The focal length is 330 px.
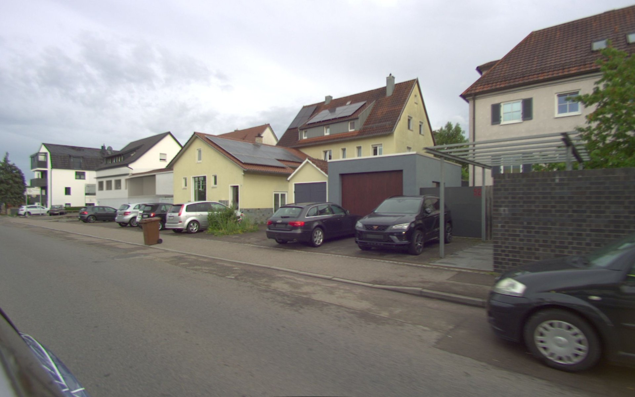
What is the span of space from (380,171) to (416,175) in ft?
5.81

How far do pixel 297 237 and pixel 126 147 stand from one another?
5784 cm

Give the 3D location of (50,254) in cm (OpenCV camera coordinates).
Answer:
(-812, 172, 1022)

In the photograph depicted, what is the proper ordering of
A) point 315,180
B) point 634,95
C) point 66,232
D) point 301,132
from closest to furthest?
point 634,95
point 315,180
point 66,232
point 301,132

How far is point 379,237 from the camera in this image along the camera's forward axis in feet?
29.0

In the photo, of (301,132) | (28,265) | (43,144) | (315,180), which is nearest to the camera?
(28,265)

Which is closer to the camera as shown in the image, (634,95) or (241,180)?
(634,95)

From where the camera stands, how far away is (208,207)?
1644 centimetres

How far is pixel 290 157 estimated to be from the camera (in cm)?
2673

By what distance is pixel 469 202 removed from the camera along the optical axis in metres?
12.2

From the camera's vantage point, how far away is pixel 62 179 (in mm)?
57391

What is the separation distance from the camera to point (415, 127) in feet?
97.1

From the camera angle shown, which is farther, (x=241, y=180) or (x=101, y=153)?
(x=101, y=153)

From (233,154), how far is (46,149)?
184ft

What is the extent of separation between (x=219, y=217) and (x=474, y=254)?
1133 centimetres

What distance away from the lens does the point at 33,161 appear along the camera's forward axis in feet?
193

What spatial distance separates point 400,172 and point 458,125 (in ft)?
113

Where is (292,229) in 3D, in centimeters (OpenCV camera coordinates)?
(-64, 98, 1041)

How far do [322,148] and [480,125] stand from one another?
14.7 meters

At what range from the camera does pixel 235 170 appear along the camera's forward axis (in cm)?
2155

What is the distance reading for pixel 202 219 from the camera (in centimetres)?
1667

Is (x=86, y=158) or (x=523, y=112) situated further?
(x=86, y=158)

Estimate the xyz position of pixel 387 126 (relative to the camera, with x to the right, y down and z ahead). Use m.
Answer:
(5.94, -5.48, 26.35)
